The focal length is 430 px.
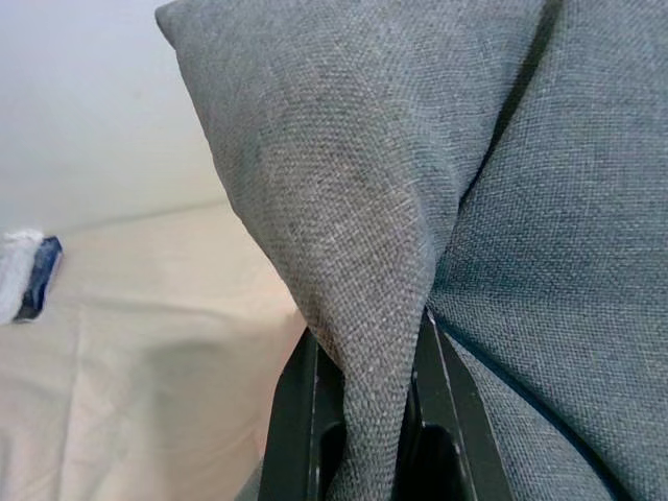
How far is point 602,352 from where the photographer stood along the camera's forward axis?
90 millimetres

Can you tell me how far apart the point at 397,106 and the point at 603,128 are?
0.157 feet

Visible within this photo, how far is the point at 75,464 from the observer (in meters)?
0.48

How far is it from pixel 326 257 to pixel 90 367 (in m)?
0.63

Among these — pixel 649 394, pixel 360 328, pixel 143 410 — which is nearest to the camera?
pixel 360 328

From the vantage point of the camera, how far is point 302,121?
0.07m

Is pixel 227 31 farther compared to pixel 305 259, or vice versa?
pixel 227 31

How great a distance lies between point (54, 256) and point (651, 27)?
33.17 inches

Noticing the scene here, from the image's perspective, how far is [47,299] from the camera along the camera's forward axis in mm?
681

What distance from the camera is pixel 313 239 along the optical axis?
68 millimetres

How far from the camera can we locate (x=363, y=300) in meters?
0.07

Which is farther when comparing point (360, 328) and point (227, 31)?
point (227, 31)

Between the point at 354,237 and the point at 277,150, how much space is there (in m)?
0.02

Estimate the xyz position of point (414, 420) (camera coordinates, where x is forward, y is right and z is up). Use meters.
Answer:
(0.066, 0.012, -0.027)

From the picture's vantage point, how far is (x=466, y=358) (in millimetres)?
92

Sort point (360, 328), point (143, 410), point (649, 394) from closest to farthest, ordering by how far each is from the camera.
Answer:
point (360, 328) → point (649, 394) → point (143, 410)

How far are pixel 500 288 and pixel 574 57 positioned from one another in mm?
52

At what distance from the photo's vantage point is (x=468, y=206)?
0.306ft

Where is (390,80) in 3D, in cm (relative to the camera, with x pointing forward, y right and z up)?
(7.5, 1.0, 3.0)

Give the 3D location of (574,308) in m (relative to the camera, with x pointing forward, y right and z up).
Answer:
(0.093, 0.052, -0.013)

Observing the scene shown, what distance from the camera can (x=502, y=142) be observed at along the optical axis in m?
0.09

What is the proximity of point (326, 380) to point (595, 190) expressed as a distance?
0.07m

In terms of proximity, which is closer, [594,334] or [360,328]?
[360,328]
